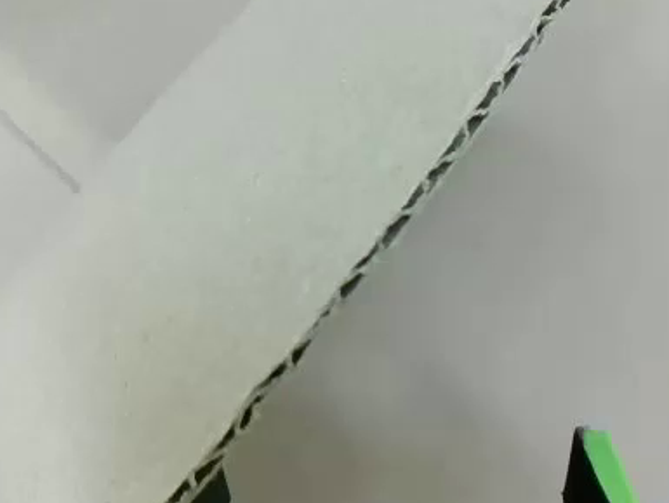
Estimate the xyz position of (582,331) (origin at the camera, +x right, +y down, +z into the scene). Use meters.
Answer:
(0.108, 0.035, 0.258)

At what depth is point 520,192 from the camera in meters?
0.267

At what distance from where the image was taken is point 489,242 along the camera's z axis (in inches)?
10.32

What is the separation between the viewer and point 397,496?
0.788ft

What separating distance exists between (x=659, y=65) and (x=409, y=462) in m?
0.231

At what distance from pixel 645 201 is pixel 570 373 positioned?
0.295 ft

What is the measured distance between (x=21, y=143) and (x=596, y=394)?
27.8 centimetres

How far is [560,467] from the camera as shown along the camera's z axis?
24.6 centimetres

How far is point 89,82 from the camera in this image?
26.5 cm

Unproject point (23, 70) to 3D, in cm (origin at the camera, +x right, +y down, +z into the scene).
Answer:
(-14.7, -8.5, 26.4)

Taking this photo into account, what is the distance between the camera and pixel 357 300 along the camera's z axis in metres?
0.254

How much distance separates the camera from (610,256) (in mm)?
265

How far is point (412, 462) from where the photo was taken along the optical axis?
0.243 metres

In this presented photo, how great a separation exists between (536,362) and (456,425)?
0.142 ft

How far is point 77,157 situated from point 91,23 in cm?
6.8

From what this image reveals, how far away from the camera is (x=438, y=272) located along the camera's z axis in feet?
0.848

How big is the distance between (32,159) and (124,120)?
0.045 metres

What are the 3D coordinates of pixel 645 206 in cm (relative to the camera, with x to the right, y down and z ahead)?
(14.5, -2.2, 27.0)
